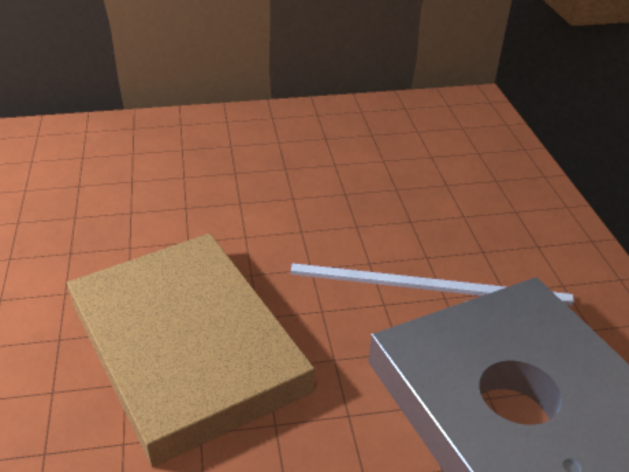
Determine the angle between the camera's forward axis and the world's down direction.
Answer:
~51°.
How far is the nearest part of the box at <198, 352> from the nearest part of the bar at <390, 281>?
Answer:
~1.9 inches.
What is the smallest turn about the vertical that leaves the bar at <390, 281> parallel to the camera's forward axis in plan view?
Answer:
~83°.
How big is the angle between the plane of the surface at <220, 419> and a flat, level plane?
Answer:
~89°.
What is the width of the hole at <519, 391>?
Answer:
~2.2 inches.
